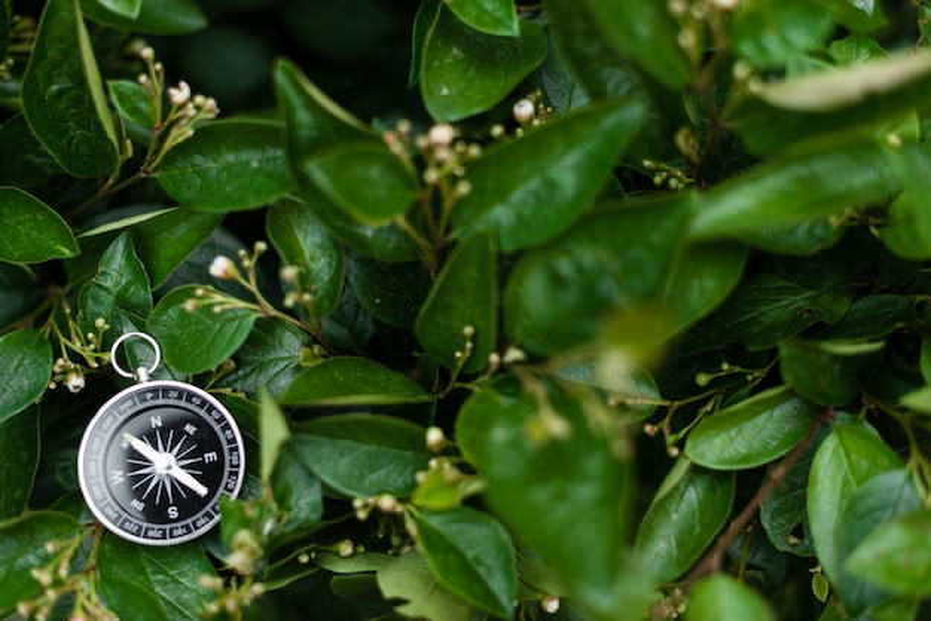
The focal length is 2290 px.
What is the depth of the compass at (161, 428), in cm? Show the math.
Edges: (150, 335), (150, 546)
Actual size ~ 5.8 cm
Size in pixels = 546 - 335 = 211 px
Depth = focal length * actual size / size in pixels = 2290 * 5.8 / 211 = 62.9 cm
